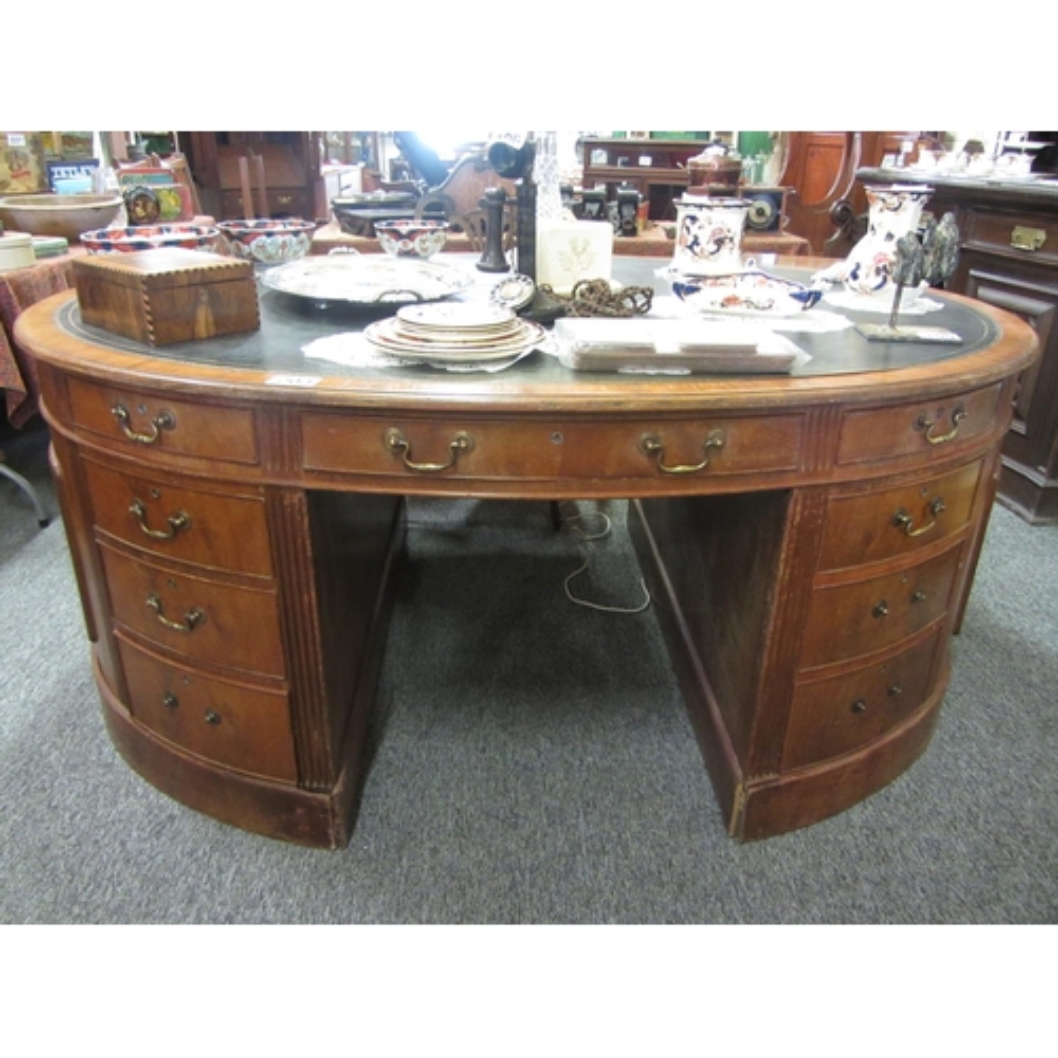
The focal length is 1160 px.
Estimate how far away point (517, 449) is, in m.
1.800
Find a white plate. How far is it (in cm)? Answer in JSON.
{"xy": [451, 352], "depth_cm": 184.5}
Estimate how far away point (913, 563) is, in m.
2.050
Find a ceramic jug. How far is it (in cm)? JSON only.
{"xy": [883, 238], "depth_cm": 224.9}
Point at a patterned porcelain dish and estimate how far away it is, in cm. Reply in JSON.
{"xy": [743, 293], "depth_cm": 223.4}
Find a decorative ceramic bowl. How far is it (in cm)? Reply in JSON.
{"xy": [149, 238], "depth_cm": 233.2}
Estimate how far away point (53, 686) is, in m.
2.550
